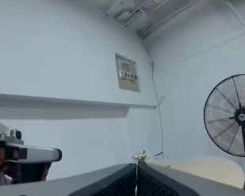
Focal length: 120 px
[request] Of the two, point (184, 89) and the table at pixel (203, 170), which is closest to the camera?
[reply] the table at pixel (203, 170)
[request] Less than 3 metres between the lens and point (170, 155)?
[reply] yes
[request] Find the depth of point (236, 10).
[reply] roughly 1.21 metres
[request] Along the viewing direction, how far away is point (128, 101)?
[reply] roughly 1.63 metres
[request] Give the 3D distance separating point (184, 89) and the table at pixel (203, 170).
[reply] roughly 1.50 metres
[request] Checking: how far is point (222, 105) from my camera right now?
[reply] roughly 0.95 metres
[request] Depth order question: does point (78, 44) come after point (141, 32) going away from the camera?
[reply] no
